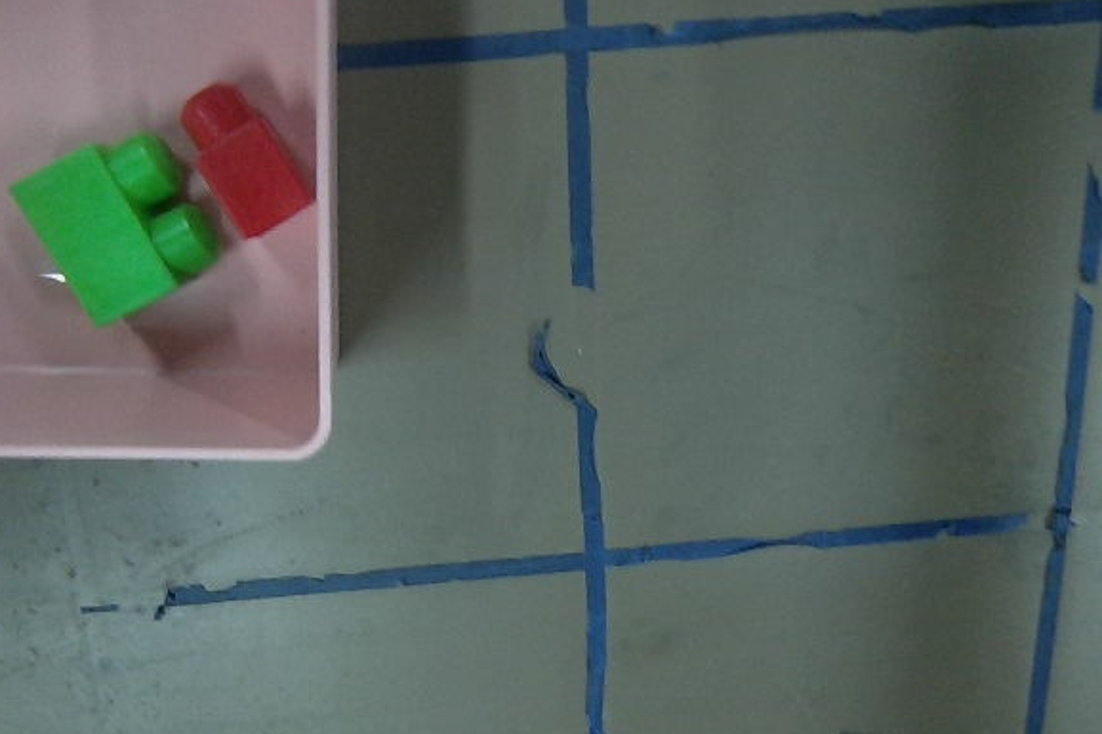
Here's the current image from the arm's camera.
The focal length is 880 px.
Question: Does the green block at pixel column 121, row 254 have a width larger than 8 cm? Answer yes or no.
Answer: no

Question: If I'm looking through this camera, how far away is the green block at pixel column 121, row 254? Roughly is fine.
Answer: about 35 cm

